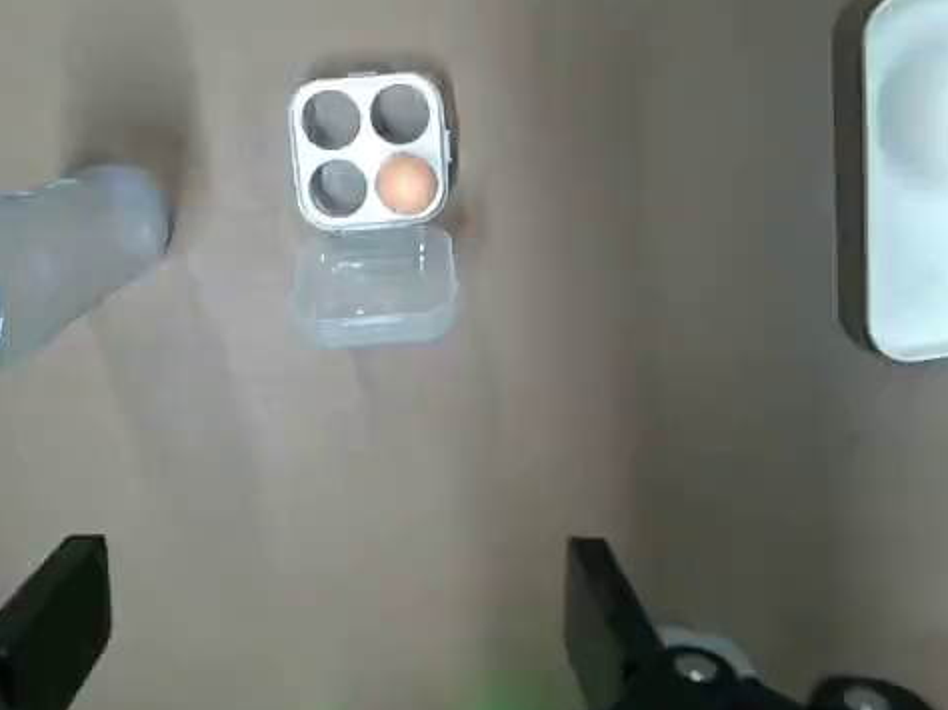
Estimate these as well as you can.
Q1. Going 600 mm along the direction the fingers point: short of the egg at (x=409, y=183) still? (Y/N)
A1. N

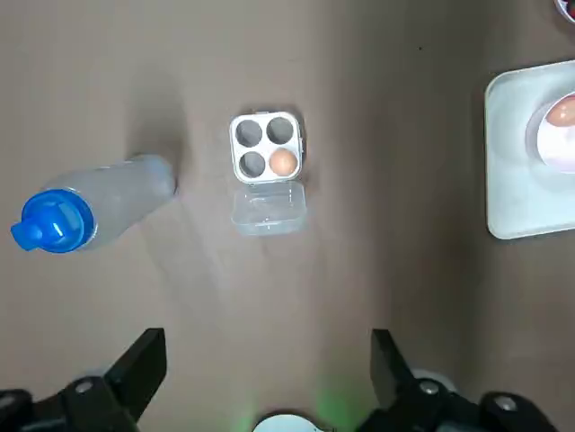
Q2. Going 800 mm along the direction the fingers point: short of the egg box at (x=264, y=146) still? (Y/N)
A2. N

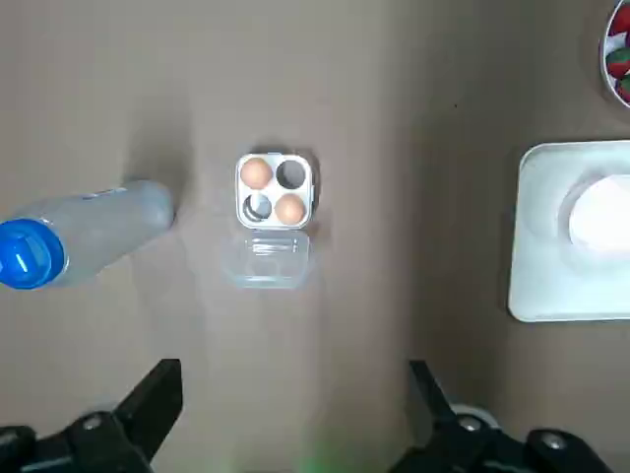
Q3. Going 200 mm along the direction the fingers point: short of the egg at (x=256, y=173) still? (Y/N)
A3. Y

